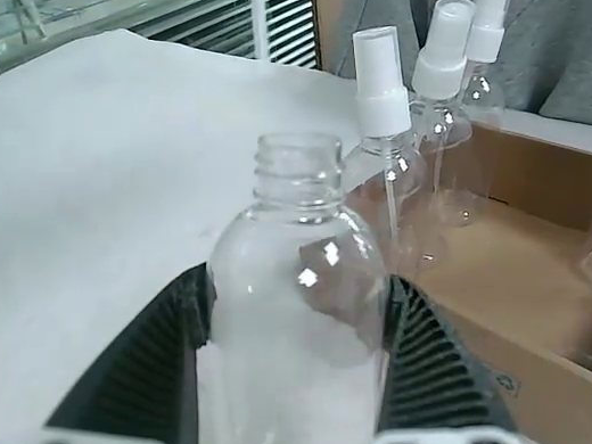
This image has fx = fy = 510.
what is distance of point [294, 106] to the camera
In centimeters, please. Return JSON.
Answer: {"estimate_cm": 54.4}
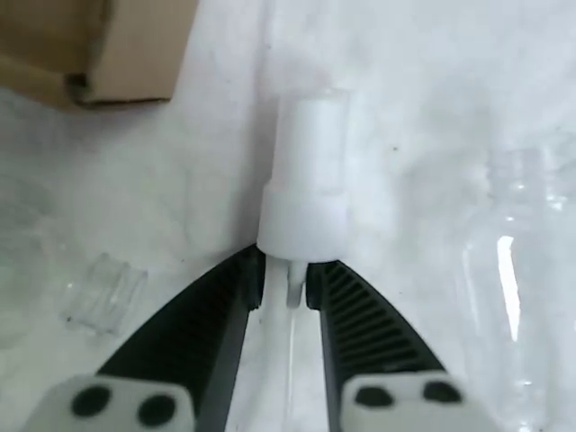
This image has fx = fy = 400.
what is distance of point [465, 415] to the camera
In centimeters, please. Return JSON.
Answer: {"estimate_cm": 7.5}
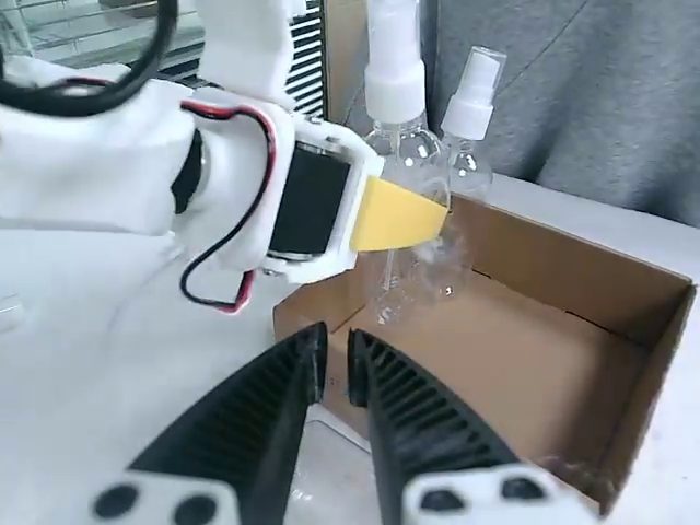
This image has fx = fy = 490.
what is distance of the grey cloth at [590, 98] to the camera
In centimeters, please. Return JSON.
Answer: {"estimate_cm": 38.3}
